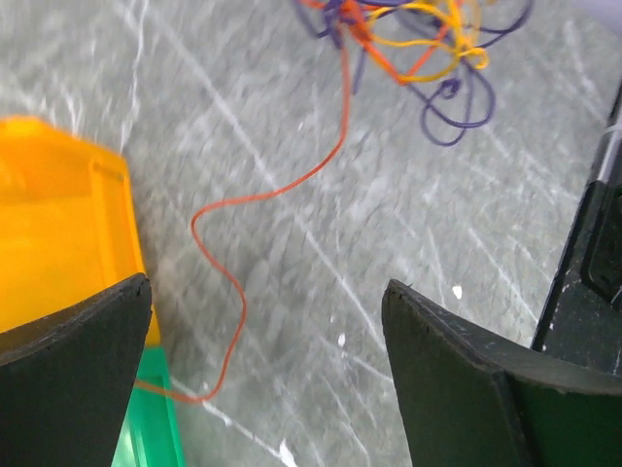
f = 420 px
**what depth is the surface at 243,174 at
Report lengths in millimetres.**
315 mm.

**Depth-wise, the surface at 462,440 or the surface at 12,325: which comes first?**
The surface at 462,440.

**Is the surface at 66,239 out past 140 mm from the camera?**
Yes.

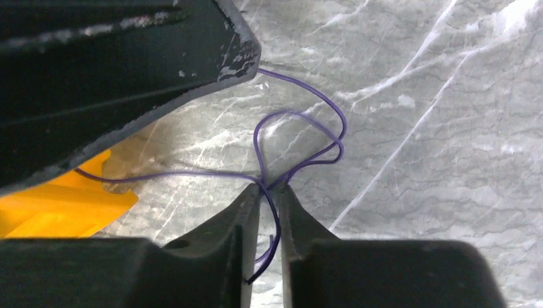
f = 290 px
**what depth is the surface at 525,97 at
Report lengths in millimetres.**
132 mm.

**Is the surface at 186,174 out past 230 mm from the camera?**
No.

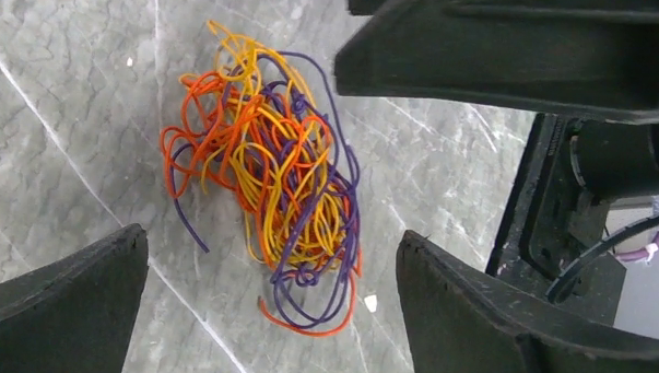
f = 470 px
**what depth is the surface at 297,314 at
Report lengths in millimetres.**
249 mm.

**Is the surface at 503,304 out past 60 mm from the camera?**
Yes.

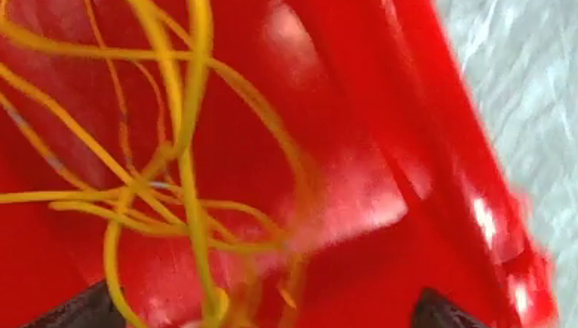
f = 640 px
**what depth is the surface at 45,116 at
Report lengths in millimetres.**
185 mm.

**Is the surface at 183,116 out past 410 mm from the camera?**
No.

